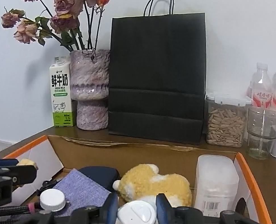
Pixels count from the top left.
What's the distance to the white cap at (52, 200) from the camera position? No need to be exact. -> 205 mm.
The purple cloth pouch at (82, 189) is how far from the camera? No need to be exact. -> 252 mm.
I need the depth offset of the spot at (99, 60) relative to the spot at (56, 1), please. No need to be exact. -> 126 mm.
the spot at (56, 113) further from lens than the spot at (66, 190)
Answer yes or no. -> Yes.
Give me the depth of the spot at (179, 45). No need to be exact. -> 494 mm.
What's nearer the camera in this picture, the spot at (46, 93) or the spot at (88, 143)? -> The spot at (88, 143).
